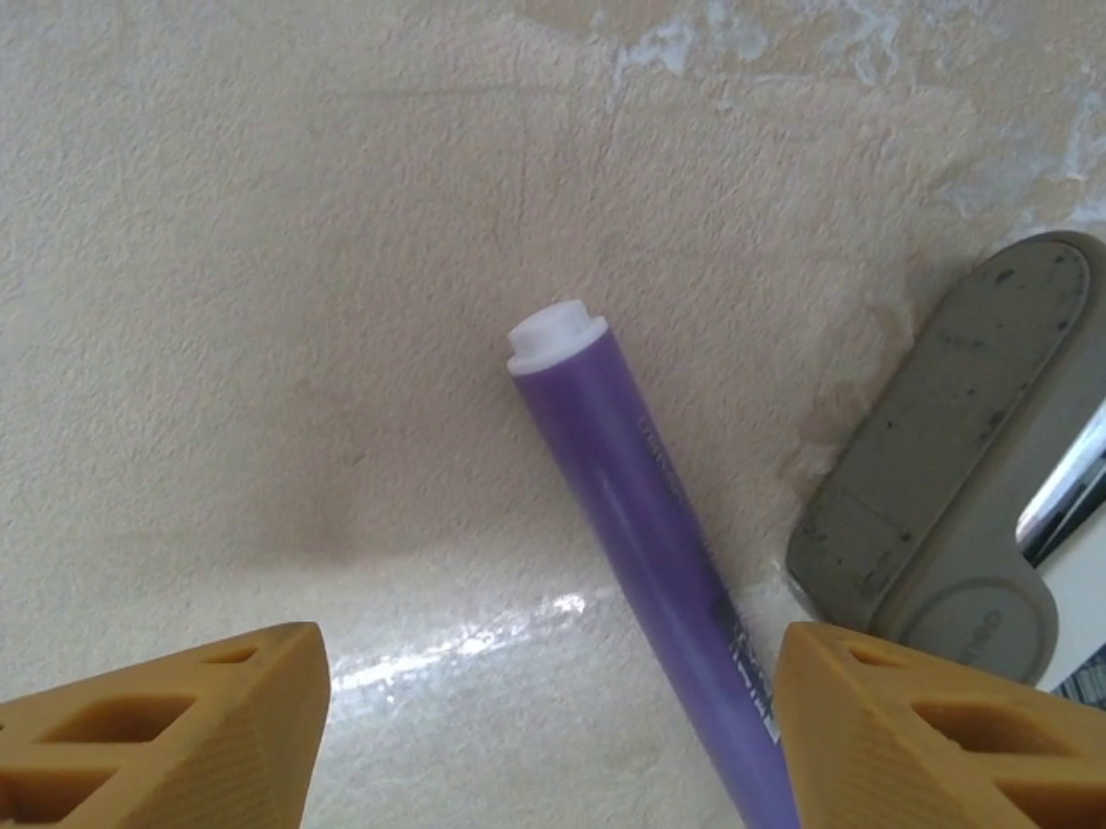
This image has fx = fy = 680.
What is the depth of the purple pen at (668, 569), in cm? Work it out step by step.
True size ≈ 1.4 cm
Endpoints: (624, 593), (707, 550)
Size in the image = √((707 - 624)² + (593 - 550)²) = 93 px
Depth = focal length × true size / size in the image = 680 × 1.4 / 93 = 10.2 cm
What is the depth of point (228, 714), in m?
0.07
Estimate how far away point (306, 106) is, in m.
0.10
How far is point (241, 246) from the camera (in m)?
0.10
